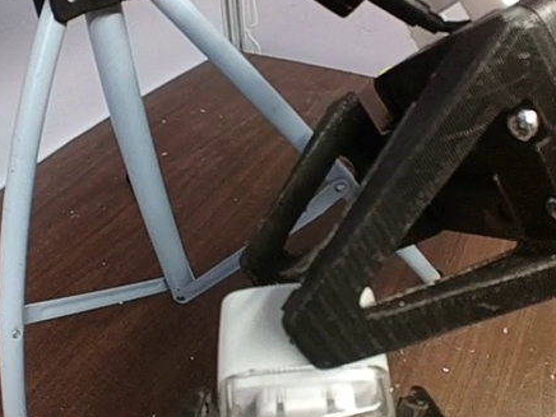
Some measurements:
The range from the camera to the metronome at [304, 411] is 0.082 m.
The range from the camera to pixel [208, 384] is 0.289 m.
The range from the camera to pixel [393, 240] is 0.080 m.
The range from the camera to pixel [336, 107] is 0.155 m.
